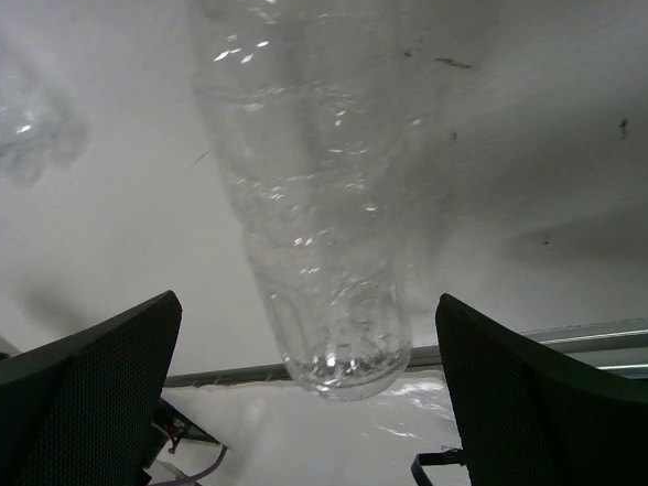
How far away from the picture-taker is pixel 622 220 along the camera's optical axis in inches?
5.82

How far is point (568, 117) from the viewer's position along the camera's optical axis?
0.440ft

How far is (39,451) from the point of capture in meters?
0.076

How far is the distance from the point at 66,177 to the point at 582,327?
316 millimetres

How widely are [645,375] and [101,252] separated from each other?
0.362m

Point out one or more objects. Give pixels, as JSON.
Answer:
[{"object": "clear bottle", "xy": [303, 225]}]

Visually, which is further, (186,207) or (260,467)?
(260,467)

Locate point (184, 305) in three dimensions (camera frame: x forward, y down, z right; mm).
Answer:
(344, 50, -111)

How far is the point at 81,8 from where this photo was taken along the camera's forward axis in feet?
0.621

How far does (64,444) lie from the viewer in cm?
8.3

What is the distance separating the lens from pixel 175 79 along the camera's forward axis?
0.192 meters

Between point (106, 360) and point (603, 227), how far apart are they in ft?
0.534

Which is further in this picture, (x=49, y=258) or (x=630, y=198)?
(x=49, y=258)

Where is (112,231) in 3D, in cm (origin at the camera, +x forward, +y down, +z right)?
(31.2, -0.8, -15.3)

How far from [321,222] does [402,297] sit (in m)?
0.058

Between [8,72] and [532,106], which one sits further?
[8,72]

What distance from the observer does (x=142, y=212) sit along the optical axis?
0.277m

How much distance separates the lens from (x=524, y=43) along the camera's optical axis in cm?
12.6
